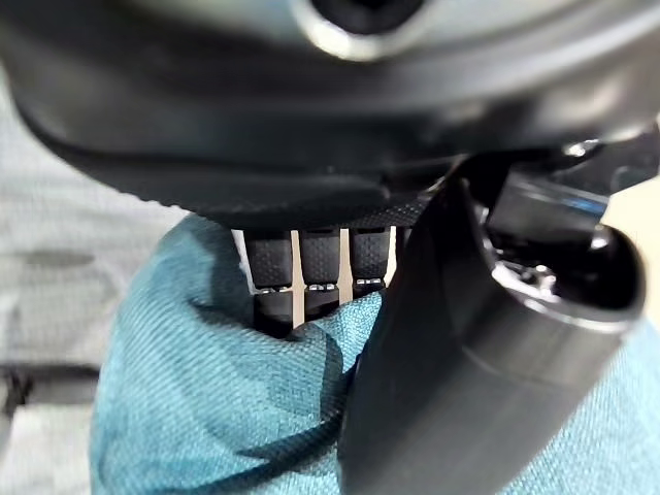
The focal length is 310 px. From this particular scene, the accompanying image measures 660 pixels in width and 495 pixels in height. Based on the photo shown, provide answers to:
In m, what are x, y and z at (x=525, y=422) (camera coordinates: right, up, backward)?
(0.035, -0.031, -0.060)

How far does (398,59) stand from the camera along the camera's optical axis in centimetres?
4.4

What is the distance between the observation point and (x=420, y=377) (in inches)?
2.48

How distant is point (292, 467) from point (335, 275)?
0.070m

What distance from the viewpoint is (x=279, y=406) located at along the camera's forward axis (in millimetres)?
77

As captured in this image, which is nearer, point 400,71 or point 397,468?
point 400,71

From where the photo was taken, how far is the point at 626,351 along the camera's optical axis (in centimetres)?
12.8

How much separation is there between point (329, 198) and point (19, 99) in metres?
0.056

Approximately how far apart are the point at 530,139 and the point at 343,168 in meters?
0.033

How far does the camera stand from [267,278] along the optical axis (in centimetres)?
11.9

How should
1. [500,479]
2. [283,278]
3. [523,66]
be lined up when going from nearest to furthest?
1. [523,66]
2. [500,479]
3. [283,278]

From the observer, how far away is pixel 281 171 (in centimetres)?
6.0

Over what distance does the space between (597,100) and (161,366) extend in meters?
0.100

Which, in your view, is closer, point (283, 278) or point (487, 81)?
point (487, 81)

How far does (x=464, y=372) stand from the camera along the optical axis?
0.057m

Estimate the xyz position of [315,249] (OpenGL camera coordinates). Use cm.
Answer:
(-1.2, 0.4, -12.1)

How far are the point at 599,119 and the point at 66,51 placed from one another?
0.264ft

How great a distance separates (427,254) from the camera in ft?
0.206

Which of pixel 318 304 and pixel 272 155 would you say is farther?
pixel 318 304

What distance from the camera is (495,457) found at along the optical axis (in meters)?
0.066

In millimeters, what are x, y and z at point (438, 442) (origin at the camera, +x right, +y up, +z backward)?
(20, -38, -66)

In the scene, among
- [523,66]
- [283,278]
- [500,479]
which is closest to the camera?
[523,66]
